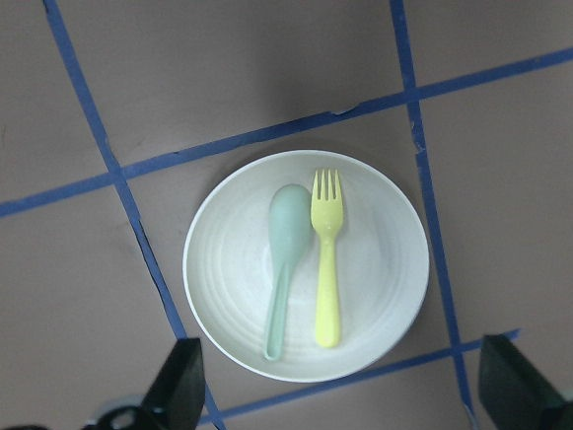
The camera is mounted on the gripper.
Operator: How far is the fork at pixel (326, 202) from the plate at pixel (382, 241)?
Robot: roughly 7 centimeters
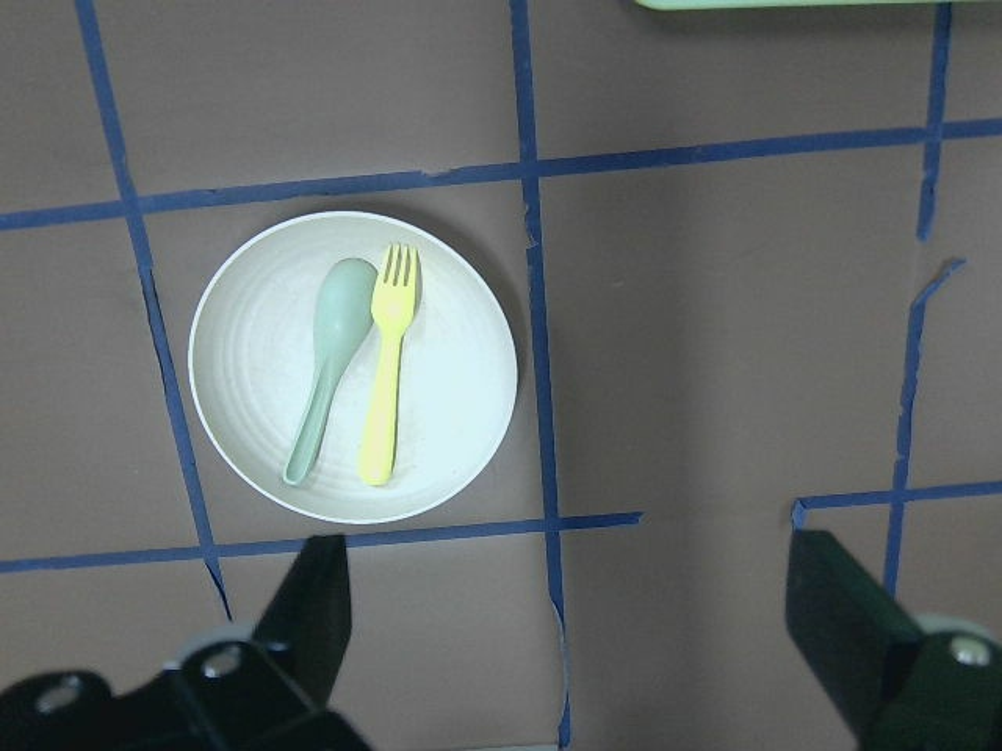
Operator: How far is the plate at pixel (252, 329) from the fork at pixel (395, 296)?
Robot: roughly 10 centimeters
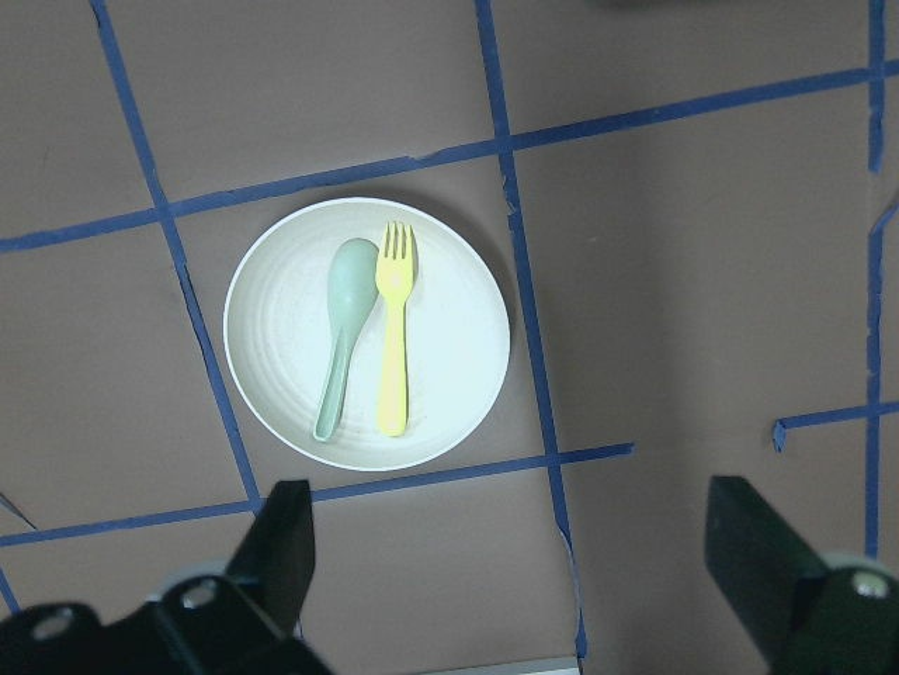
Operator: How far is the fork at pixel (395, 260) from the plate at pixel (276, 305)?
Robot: roughly 10 centimeters
